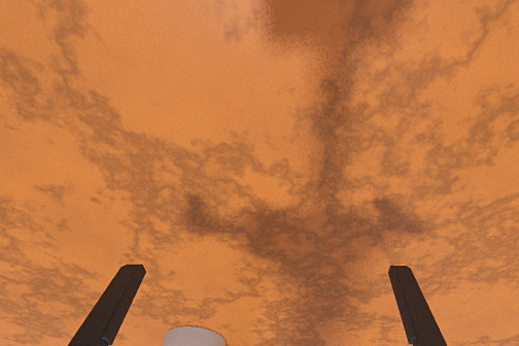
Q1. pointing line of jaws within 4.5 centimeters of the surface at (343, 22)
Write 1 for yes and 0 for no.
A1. 0

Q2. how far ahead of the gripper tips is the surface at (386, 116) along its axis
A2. I'd say 6 centimeters.

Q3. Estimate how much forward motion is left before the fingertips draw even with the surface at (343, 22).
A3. I'd say 6 centimeters.

